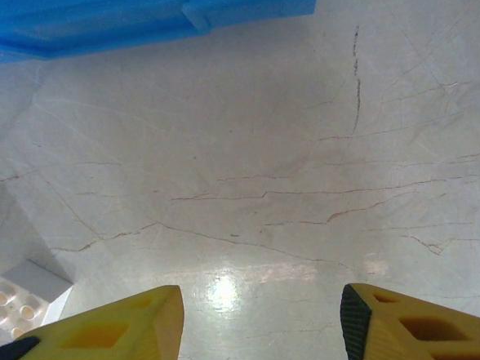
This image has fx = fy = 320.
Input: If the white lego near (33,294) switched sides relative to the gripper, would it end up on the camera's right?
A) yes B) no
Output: A) yes
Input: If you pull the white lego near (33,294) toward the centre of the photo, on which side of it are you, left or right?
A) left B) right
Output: B) right
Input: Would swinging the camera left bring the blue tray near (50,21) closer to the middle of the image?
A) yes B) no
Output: A) yes
